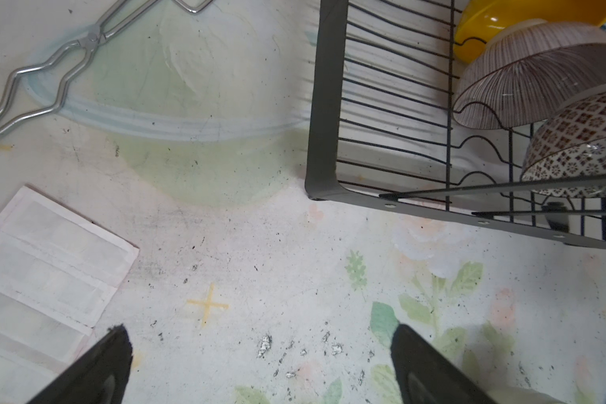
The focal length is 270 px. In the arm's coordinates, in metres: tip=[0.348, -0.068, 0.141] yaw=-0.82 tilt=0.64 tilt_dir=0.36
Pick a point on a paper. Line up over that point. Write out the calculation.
Paper: at (6, 329)
Going straight down, the gripper lands at: (218, 277)
Error right in the image: about -0.139 m
Error up in the image: about -0.022 m
Image right, in the arm's axes = (cos(yaw), sin(yaw)) = (cos(-0.82), sin(-0.82)) = (0.682, -0.731)
Image up, in the arm's axes = (-sin(yaw), cos(yaw)) = (0.731, 0.682)
Move = error right * image right + error up * image up = -0.139 * (0.682, -0.731) + (-0.022) * (0.731, 0.682) = (-0.111, 0.087) m
New position = tip + move = (0.348, -0.068) + (-0.111, 0.087) = (0.237, 0.019) m
Distance to move = sqrt((-0.111)^2 + 0.087^2) = 0.141 m
Lined up already (within 0.02 m)? 0.141 >= 0.02, so no
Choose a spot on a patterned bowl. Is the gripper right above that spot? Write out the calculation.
Patterned bowl: at (574, 147)
Going straight down, the gripper lands at: (218, 277)
Error right in the image: about 0.249 m
Error up in the image: about 0.091 m
Image right, in the arm's axes = (cos(yaw), sin(yaw)) = (cos(-0.82), sin(-0.82)) = (0.682, -0.731)
Image up, in the arm's axes = (-sin(yaw), cos(yaw)) = (0.731, 0.682)
Move = error right * image right + error up * image up = 0.249 * (0.682, -0.731) + 0.091 * (0.731, 0.682) = (0.236, -0.120) m
New position = tip + move = (0.348, -0.068) + (0.236, -0.120) = (0.584, -0.188) m
Distance to move = sqrt(0.236^2 + (-0.120)^2) = 0.265 m
Lined up (within 0.02 m)? 0.265 >= 0.02, so no
